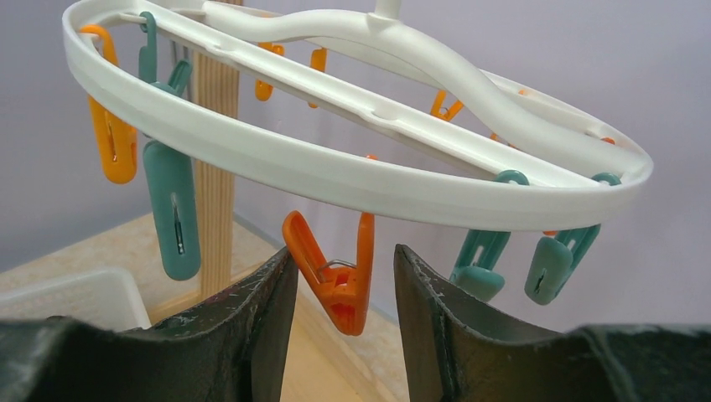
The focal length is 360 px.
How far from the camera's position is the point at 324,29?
239mm

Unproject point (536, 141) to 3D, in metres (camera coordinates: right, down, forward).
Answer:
(0.098, -0.033, 0.196)

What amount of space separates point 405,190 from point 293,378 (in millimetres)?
502

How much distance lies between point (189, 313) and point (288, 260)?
4.9 centimetres

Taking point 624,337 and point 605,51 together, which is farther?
point 605,51

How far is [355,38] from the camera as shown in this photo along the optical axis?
0.753 ft

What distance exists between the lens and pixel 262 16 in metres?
0.296

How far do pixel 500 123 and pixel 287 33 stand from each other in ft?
0.527

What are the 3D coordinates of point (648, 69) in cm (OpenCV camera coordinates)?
(29.5, -13.5, 36.1)

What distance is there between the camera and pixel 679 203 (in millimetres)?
375

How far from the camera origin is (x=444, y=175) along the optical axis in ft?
0.349

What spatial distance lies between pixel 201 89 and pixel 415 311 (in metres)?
0.372

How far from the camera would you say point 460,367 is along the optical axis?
2.38 inches

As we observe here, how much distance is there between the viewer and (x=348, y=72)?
55.8 centimetres

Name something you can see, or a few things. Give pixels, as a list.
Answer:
- hanger [352,179]

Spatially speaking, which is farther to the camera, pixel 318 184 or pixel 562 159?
pixel 562 159

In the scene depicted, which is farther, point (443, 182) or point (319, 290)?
point (319, 290)

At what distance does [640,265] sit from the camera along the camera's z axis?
1.357ft
